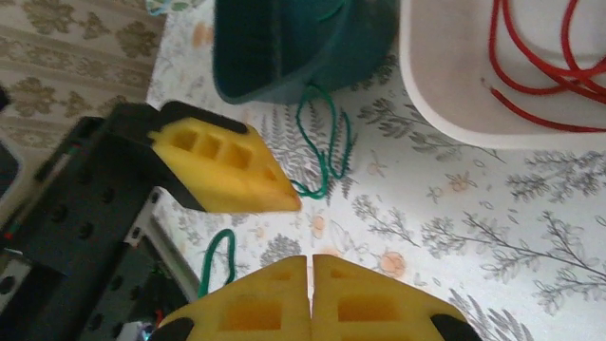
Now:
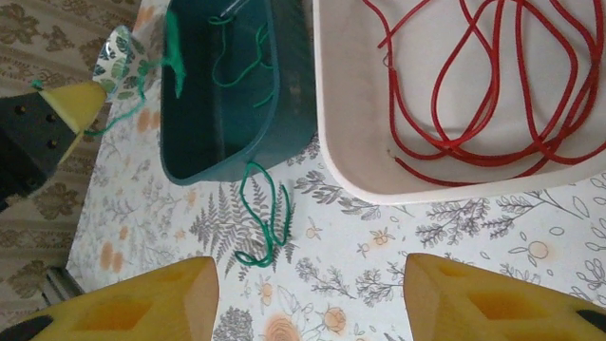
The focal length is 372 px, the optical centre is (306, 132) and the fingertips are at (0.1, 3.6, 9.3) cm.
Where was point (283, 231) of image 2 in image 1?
[341, 164]
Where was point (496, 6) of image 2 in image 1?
out of view
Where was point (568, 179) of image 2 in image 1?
out of view
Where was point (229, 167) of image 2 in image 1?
[285, 88]
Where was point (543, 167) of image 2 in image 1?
out of view
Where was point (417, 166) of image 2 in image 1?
[520, 102]
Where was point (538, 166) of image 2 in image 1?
out of view
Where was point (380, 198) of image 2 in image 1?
[466, 135]
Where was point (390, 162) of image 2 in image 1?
[483, 94]
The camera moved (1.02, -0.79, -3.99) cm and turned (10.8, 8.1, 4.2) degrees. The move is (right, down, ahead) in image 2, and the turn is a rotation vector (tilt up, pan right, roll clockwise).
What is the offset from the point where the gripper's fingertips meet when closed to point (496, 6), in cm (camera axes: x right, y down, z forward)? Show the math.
In image 1: out of view, so can't triangulate
Depth ≈ 23.9 cm
Right of the camera = (x - centre x) × depth / focal length = (496 - 306) × 23.9 / 372 = 12.2 cm
Down from the camera = (y - centre y) × depth / focal length = (6 - 132) × 23.9 / 372 = -8.1 cm
From the fingertips = (right, down, depth) - fingertips = (12.2, -8.1, 23.9) - (0.1, 3.6, 9.3) = (12.1, -11.7, 14.6) cm
Between the fingers? no
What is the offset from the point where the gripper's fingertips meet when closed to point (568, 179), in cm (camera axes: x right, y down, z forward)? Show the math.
In image 1: out of view, so can't triangulate
Depth ≈ 14.2 cm
Right of the camera = (x - centre x) × depth / focal length = (568 - 306) × 14.2 / 372 = 10.0 cm
Down from the camera = (y - centre y) × depth / focal length = (179 - 132) × 14.2 / 372 = 1.8 cm
From the fingertips = (right, down, depth) - fingertips = (10.0, 1.8, 14.2) - (0.1, 3.6, 9.3) = (9.9, -1.8, 4.9) cm
Between the fingers? no
